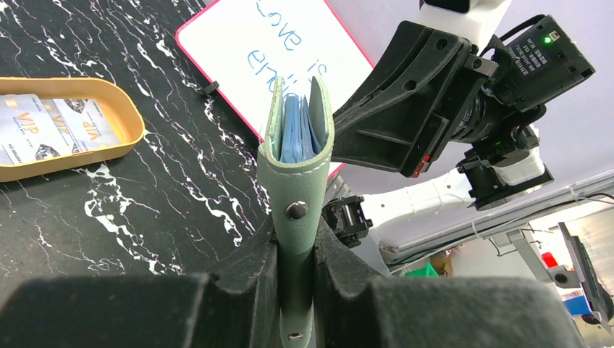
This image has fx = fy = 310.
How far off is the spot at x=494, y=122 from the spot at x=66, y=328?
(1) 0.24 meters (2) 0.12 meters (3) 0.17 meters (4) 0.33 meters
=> 4
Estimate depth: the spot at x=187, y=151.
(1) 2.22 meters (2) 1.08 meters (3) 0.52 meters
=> 3
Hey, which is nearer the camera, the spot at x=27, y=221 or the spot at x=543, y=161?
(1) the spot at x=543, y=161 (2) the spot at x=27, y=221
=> 2
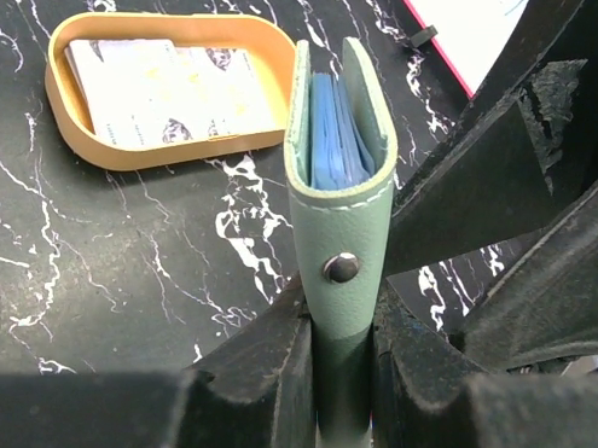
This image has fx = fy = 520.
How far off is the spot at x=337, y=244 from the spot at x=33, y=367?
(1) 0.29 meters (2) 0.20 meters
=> 1
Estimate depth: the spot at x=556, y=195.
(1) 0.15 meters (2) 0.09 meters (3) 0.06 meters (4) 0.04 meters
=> 1
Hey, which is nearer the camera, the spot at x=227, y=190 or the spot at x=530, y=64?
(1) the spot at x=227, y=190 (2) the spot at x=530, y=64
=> 2
